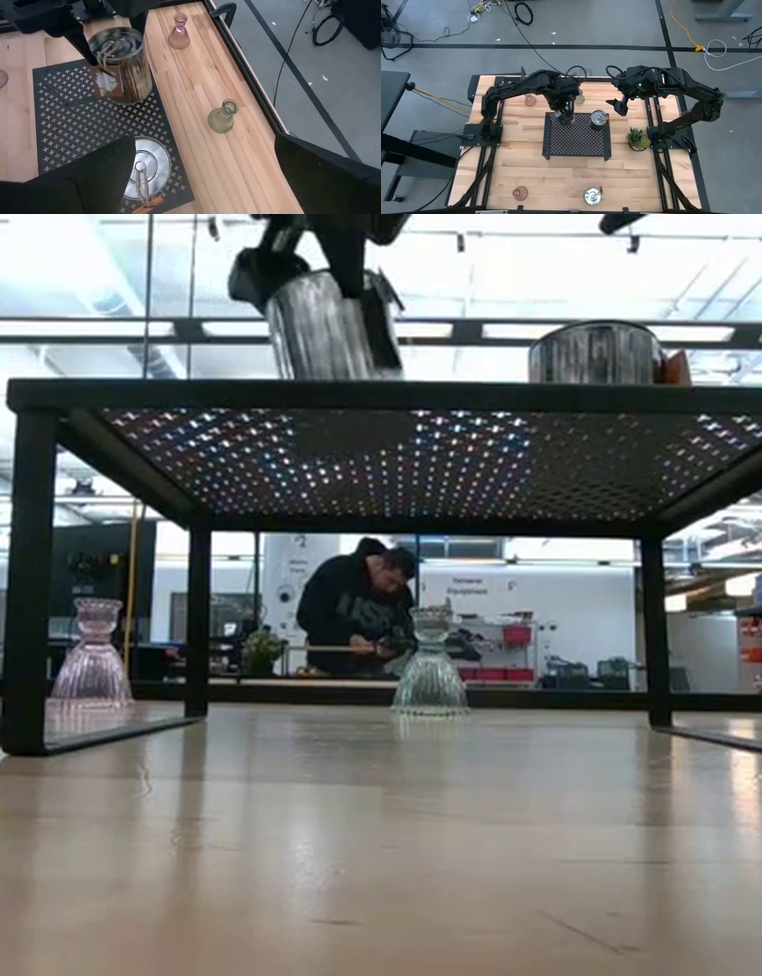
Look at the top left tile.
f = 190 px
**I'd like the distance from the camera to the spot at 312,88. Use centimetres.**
Somewhere near 165.5 cm.

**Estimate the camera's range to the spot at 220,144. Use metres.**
Depth: 0.487 m.

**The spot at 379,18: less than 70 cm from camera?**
Nope

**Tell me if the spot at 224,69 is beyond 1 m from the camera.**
Nope

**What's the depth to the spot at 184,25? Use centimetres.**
About 55.4 cm from the camera.

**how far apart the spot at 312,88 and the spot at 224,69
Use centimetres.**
It comes to 144.4 cm.

